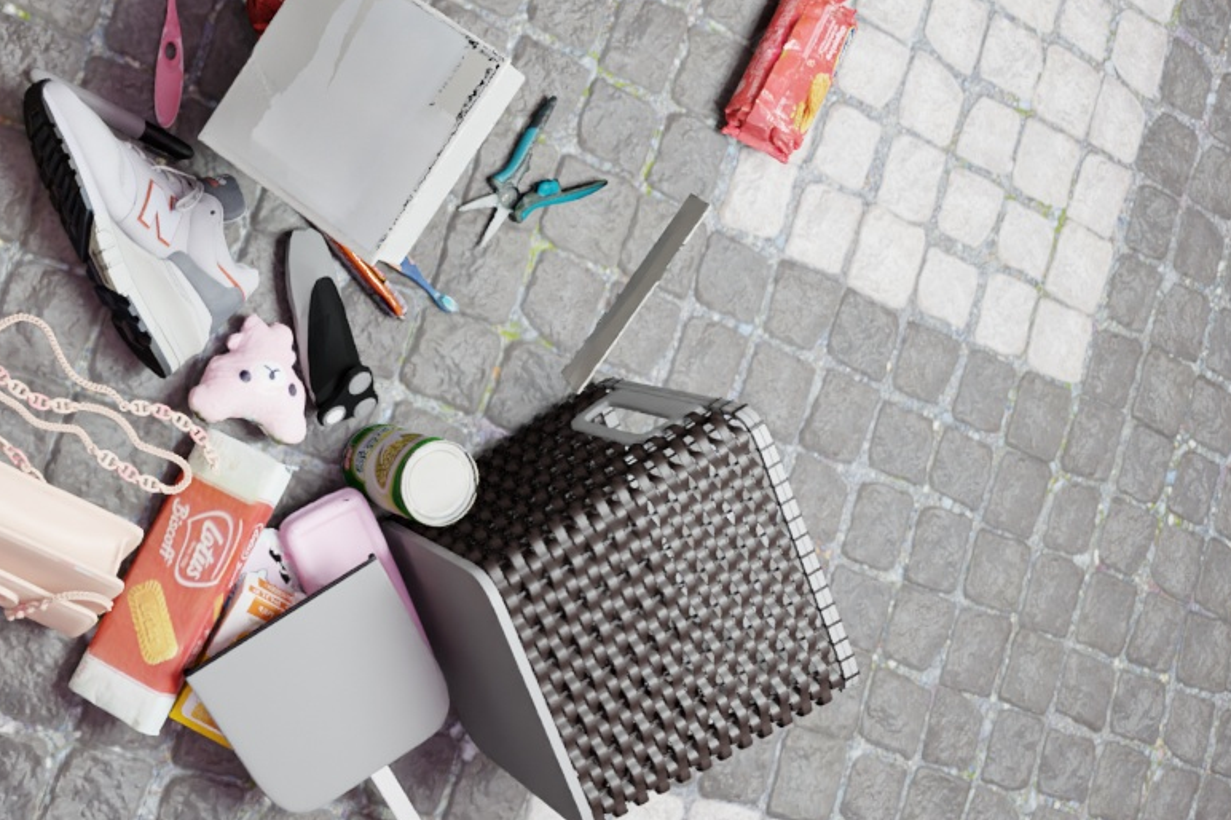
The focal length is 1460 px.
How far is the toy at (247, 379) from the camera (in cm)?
114.6
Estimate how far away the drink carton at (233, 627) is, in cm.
111.9
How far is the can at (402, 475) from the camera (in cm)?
115.9
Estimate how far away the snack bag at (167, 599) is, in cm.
111.1
